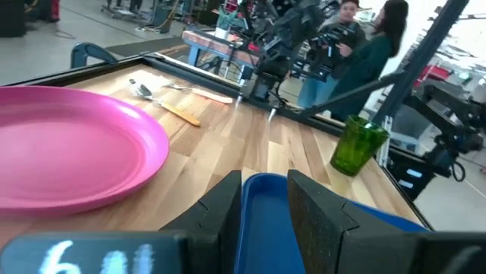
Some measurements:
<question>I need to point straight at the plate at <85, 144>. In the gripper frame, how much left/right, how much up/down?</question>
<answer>23.6 centimeters to the left / 6.9 centimeters down</answer>
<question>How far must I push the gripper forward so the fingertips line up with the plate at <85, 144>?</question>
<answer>22.3 centimeters</answer>
